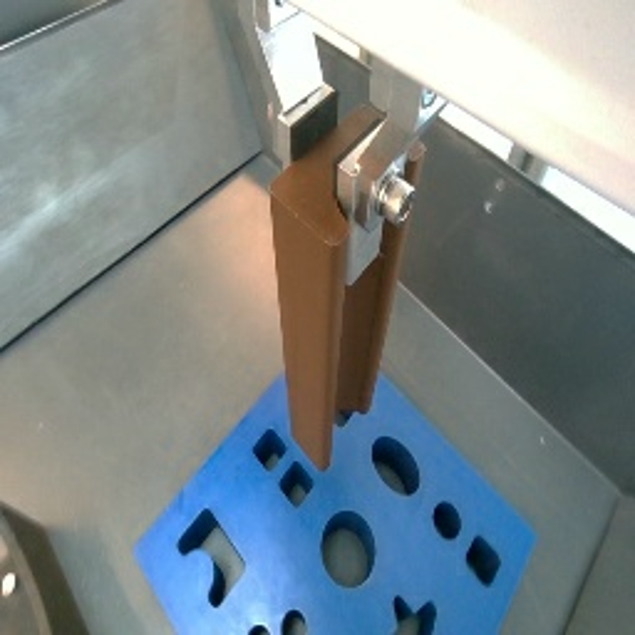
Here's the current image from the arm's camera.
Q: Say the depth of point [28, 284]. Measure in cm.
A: 43.8 centimetres
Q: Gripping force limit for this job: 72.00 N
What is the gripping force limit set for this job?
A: 72.00 N
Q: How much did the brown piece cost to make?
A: I can't tell its cost from a photo.
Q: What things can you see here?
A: Metal gripper, brown channel-like piece, blue board with holes, grey metal surfaces
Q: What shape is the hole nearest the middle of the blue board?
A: Round
